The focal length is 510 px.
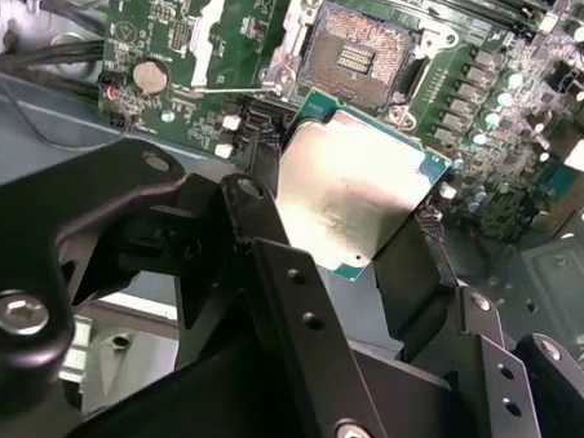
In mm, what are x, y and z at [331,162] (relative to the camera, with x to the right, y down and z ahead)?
(11, -16, 144)

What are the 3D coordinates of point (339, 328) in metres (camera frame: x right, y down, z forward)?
(0.008, 0.017, 0.081)

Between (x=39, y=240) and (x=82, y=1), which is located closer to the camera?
(x=39, y=240)

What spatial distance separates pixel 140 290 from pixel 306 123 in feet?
0.403

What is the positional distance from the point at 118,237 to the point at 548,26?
26.0 centimetres

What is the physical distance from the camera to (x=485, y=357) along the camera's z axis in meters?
0.095

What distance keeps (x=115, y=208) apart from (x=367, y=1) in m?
0.236

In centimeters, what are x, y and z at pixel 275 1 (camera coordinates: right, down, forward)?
(-0.9, -12.1, 28.6)

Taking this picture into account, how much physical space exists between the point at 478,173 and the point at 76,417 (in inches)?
12.69

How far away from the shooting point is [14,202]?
78mm

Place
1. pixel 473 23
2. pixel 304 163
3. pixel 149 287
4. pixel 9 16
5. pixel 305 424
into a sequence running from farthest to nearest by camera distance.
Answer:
pixel 9 16, pixel 473 23, pixel 149 287, pixel 304 163, pixel 305 424

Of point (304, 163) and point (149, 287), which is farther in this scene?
point (149, 287)

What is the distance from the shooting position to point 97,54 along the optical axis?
0.319 meters

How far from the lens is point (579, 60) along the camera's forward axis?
0.962 feet

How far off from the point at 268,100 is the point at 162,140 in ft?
0.253

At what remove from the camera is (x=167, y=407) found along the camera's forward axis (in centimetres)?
6.4

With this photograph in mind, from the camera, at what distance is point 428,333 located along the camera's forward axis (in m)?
0.123

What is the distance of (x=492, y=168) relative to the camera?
1.114ft

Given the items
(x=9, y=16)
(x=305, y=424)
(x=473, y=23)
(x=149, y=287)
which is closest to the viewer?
(x=305, y=424)

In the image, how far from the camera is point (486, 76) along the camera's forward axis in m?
0.303

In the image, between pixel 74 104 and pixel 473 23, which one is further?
pixel 74 104

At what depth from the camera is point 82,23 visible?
0.312 m

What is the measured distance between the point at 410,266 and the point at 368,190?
0.025 meters
